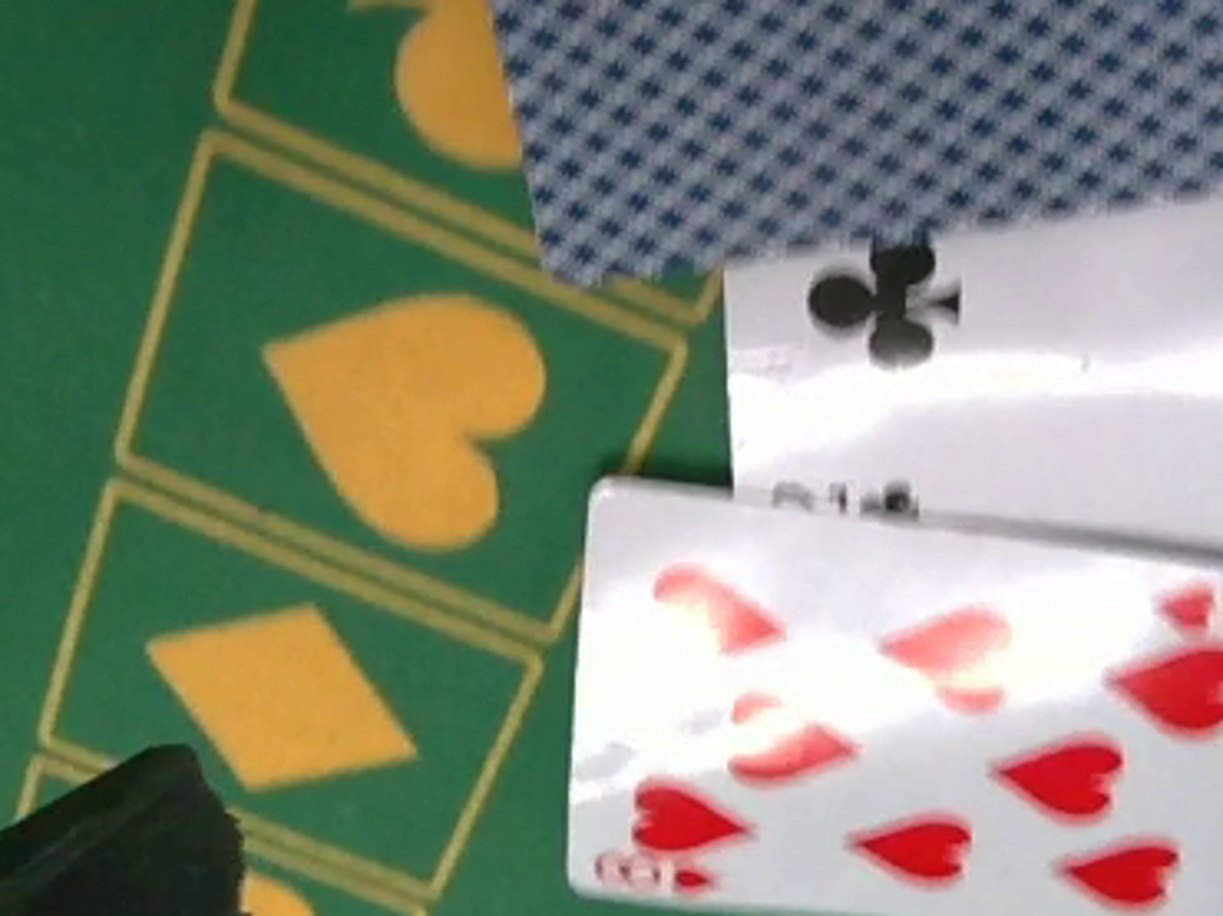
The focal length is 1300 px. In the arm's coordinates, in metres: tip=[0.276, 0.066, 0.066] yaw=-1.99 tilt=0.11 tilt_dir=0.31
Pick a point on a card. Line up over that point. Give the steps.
Card: pixel (870, 725)
Spot straight below the gripper: (830, 494)
Gap right in the image ≈ 0.004 m
Gap up in the image ≈ -0.032 m
Image right, in the arm's axes = (cos(yaw), sin(yaw)) = (cos(-1.99), sin(-1.99)) = (-0.407, -0.913)
Image up, in the arm's axes = (-sin(yaw), cos(yaw)) = (0.913, -0.407)
Move = gap right · image right + gap up · image up = 0.004 · (-0.407, -0.913) + (-0.032) · (0.913, -0.407) = (-0.031, 0.009) m
Goal = tip + move = (0.276, 0.066) + (-0.031, 0.009) = (0.245, 0.075) m
Length of the move = √((-0.031)² + 0.009²) = 0.032 m
Lined up already (within 0.02 m)? 0.032 ≥ 0.02, so no
